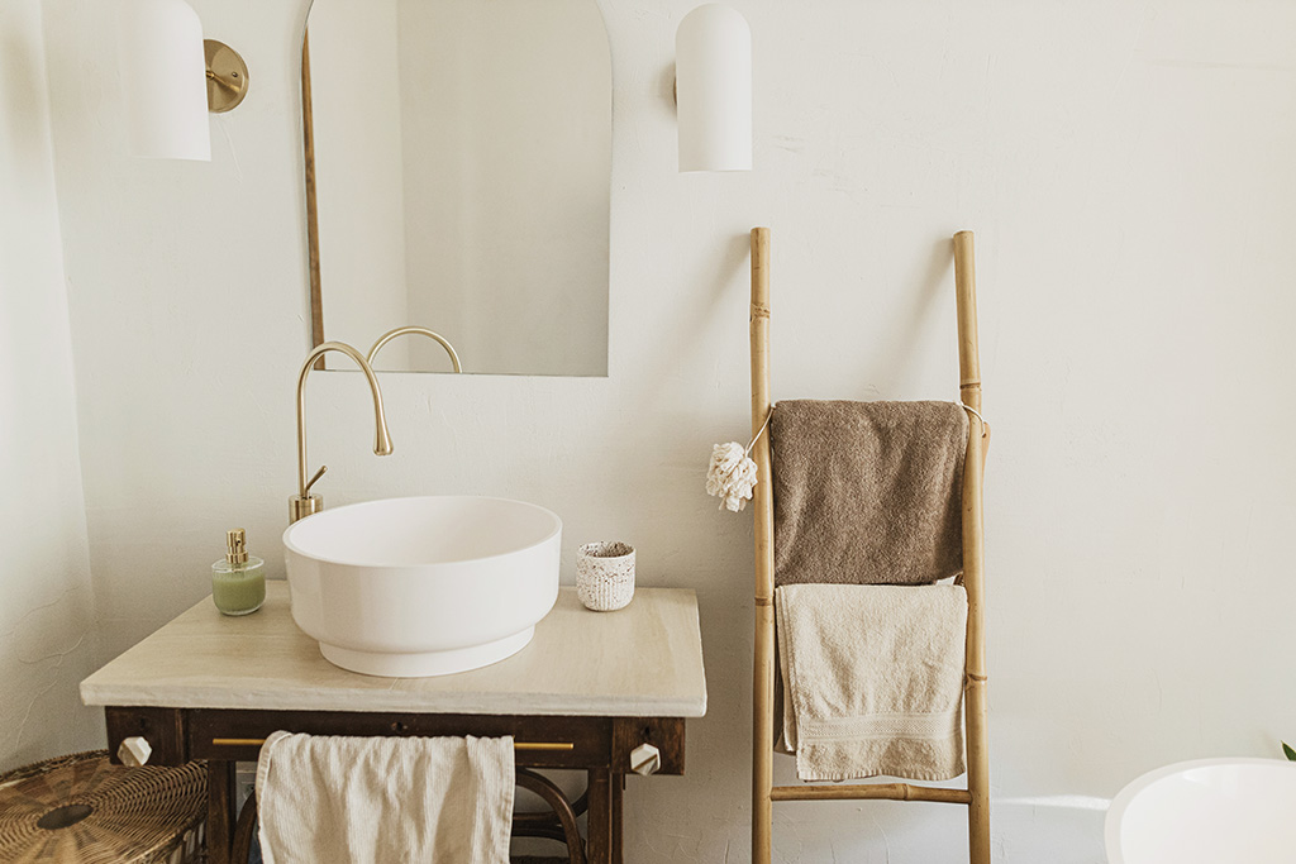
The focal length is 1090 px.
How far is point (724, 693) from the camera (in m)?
1.972
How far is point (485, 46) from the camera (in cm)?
181.8
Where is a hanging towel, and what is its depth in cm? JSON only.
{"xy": [868, 490], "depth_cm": 177.2}
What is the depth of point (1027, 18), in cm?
180.1
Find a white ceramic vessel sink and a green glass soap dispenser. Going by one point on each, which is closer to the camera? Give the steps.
White ceramic vessel sink: pixel (424, 582), depth ≈ 146.0 cm
Green glass soap dispenser: pixel (237, 578), depth ≈ 172.9 cm
Compare the depths: 146.0 < 172.9
Closer: white ceramic vessel sink
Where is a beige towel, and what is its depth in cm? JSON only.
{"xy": [872, 679], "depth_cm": 173.7}
